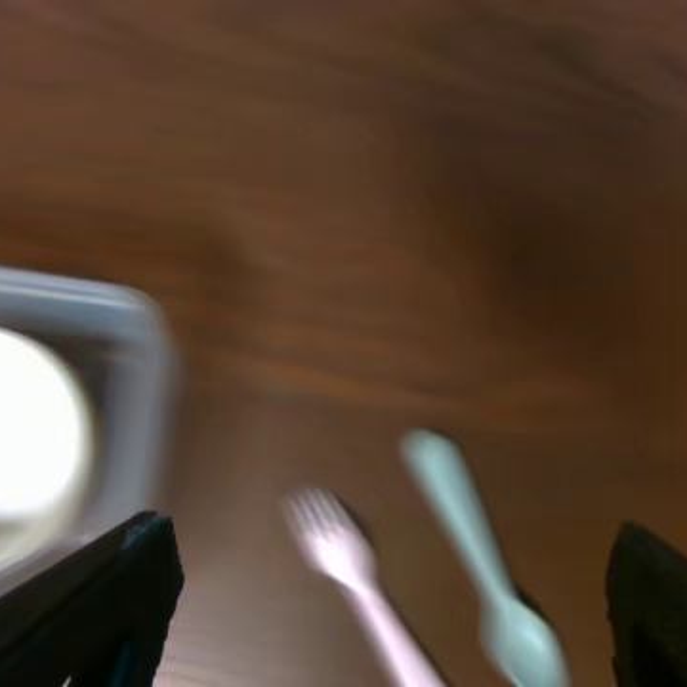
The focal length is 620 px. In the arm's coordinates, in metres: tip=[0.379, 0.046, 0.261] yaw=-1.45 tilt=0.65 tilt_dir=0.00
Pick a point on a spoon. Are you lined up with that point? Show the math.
Spoon: at (523, 649)
Where the gripper would land if lowered straight down: (343, 500)
Gap right in the picture ≈ 0.104 m
Gap up in the picture ≈ -0.083 m
Picture right, in the arm's axes = (cos(yaw), sin(yaw)) = (cos(-1.45), sin(-1.45)) = (0.121, -0.993)
Picture up, in the arm's axes = (-sin(yaw), cos(yaw)) = (0.993, 0.121)
Move = gap right · picture right + gap up · picture up = 0.104 · (0.121, -0.993) + (-0.083) · (0.993, 0.121) = (-0.070, -0.113) m
Target = tip + move = (0.379, 0.046) + (-0.070, -0.113) = (0.309, -0.067) m
Length of the move = √((-0.070)² + (-0.113)²) = 0.133 m
Lined up (within 0.02 m)? 0.133 ≥ 0.02, so no
